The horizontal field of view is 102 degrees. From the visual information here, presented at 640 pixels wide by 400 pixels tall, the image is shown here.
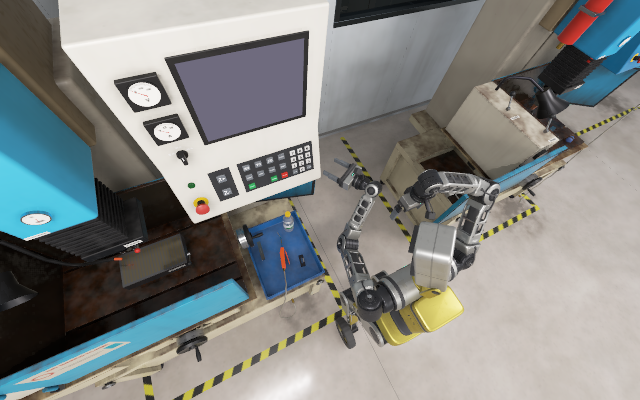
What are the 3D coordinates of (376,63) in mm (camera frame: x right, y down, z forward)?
(505, -1220, 2320)

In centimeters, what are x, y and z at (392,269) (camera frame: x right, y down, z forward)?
(60.7, 58.2, 217.4)

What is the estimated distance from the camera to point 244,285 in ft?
3.83

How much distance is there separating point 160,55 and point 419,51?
2599 millimetres

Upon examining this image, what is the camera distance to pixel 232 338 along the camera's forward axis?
6.046ft

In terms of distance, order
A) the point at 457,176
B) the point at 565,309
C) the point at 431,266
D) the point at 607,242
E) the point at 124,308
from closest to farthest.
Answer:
1. the point at 431,266
2. the point at 457,176
3. the point at 124,308
4. the point at 565,309
5. the point at 607,242

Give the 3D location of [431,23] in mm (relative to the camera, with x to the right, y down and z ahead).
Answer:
(956, -1513, 2226)

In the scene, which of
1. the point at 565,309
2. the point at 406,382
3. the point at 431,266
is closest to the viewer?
the point at 431,266

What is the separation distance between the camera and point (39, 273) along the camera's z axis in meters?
1.02

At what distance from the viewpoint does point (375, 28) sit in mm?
2017

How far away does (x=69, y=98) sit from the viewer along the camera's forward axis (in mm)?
741

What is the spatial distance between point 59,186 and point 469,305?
8.164 feet

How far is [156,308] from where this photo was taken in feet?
3.59

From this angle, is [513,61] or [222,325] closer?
[222,325]

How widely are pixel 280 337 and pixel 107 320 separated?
3.656 ft

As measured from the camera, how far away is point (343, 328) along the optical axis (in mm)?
1745

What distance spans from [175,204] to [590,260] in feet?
11.06

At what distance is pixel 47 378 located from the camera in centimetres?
81.2

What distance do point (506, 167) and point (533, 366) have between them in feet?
5.10

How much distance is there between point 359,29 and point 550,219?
99.08 inches

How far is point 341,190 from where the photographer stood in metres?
2.51

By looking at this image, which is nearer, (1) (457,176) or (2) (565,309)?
(1) (457,176)

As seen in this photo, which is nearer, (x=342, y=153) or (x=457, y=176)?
(x=457, y=176)
